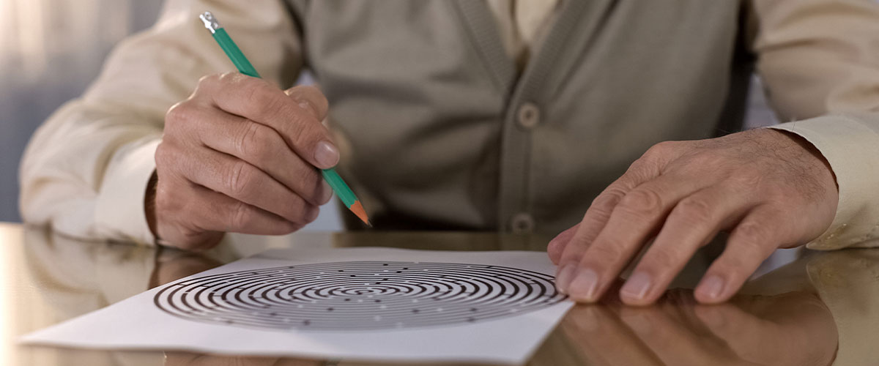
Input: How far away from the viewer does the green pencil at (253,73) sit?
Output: Its depth is about 50.6 cm.
